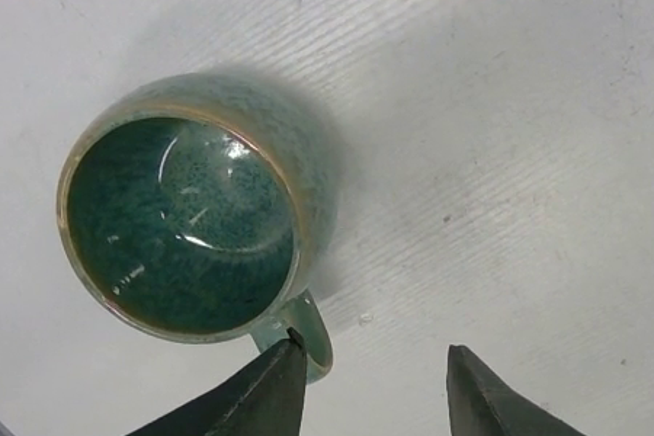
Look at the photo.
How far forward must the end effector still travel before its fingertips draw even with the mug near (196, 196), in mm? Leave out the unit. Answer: 130
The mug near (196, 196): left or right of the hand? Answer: left
